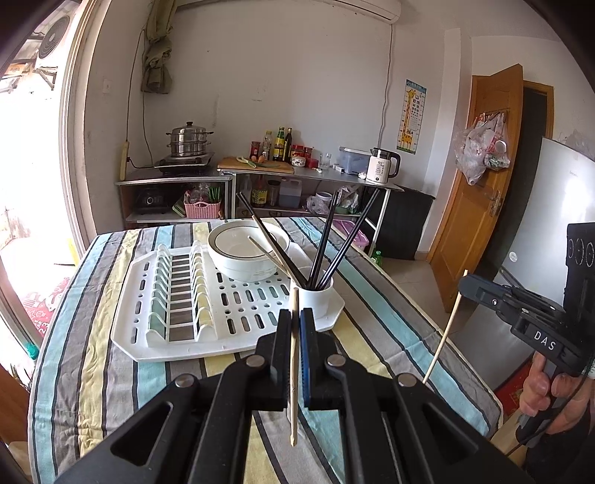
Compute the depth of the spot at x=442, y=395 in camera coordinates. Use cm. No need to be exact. 25
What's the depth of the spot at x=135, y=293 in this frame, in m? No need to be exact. 0.34
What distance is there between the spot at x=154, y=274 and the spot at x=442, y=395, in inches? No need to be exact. 22
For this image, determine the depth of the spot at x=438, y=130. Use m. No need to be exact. 1.59
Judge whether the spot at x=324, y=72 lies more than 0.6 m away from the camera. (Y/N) Y
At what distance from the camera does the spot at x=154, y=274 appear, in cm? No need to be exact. 38
